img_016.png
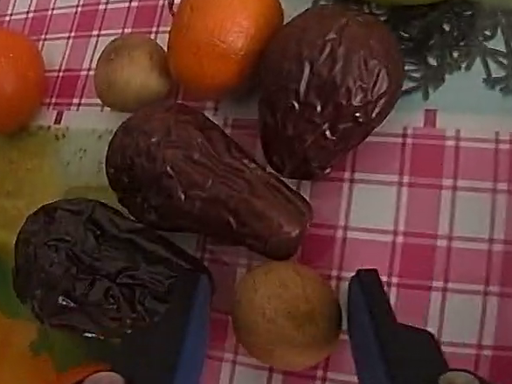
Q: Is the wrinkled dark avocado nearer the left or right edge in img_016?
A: Left.
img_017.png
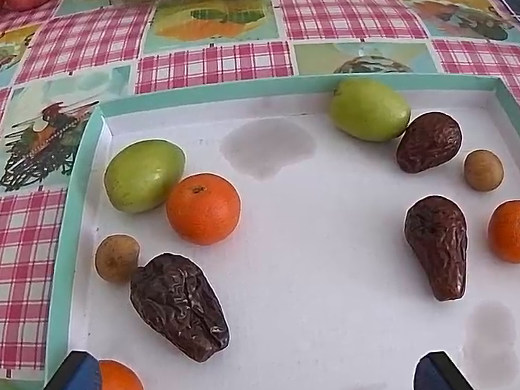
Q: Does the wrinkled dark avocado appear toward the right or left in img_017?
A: Left.
